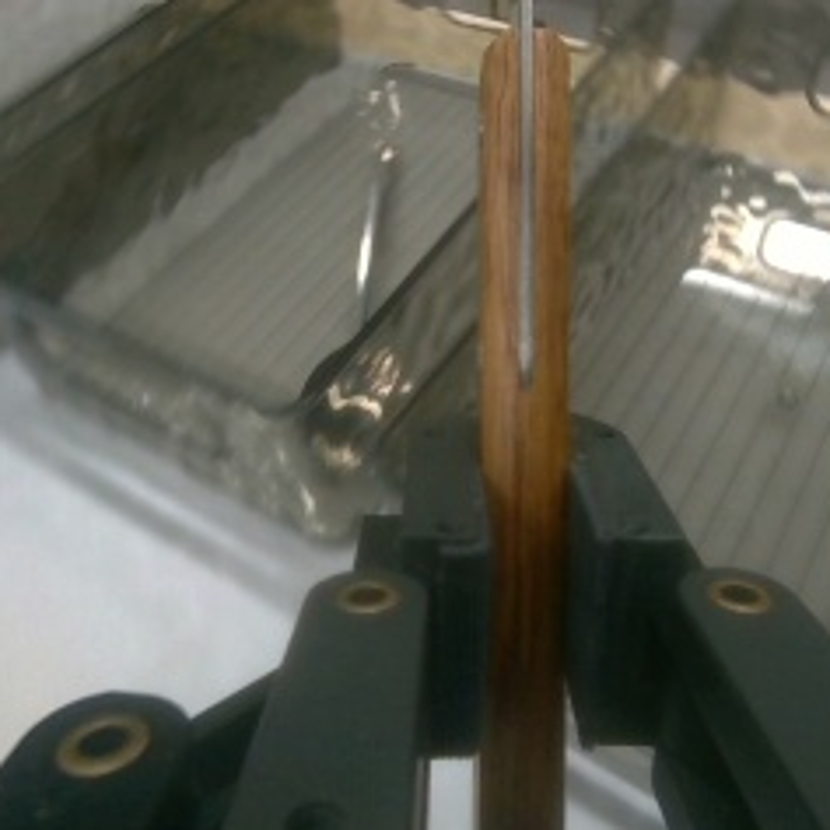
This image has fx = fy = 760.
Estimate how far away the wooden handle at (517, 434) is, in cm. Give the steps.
Actual span ≈ 1.0 cm
Edge pixels: (483, 434), (570, 434)
Span in pixels = 570 - 483 = 87 px
Distance from the camera = focal length * actual span / span in pixels = 760 * 1.0 / 87 = 8.7 cm
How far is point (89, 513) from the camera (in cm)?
26.1
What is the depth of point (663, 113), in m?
0.261
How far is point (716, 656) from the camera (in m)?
0.062
